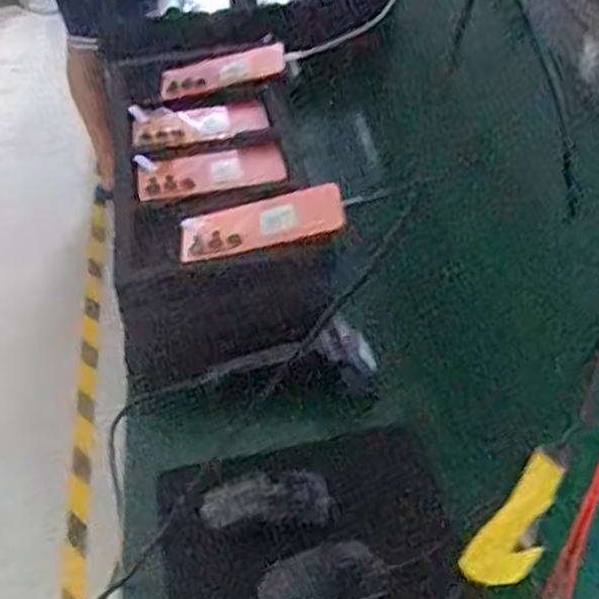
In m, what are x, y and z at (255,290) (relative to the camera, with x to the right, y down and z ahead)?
(-0.045, -0.009, 0.809)

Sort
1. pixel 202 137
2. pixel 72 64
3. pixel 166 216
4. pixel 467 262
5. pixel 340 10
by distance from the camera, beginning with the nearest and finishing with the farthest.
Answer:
1. pixel 467 262
2. pixel 166 216
3. pixel 202 137
4. pixel 340 10
5. pixel 72 64

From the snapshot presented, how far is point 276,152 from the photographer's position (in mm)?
911

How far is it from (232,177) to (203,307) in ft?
0.588

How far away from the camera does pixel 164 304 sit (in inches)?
32.23

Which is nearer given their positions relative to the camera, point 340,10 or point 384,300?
point 384,300

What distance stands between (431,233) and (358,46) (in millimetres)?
424

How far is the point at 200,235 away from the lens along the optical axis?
83.9 centimetres

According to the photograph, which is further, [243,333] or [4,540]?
[4,540]

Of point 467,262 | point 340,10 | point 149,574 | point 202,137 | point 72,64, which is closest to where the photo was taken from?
point 149,574

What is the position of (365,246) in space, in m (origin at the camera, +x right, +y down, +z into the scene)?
(0.066, -0.053, 0.803)

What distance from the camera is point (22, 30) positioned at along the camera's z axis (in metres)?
2.681

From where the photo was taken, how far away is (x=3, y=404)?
1794 millimetres

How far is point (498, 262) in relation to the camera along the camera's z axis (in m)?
0.769

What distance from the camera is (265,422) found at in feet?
2.536

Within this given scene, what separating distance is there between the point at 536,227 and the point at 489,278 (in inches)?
2.57

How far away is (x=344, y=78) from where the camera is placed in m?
1.116

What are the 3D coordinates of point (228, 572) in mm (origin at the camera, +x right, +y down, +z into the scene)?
(-59, 227, 657)

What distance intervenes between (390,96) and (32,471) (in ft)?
3.481

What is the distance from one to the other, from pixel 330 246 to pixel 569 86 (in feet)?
1.100

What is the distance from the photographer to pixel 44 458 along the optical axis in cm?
167.3

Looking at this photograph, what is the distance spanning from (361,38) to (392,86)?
7.8 centimetres

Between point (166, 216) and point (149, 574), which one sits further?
point (166, 216)
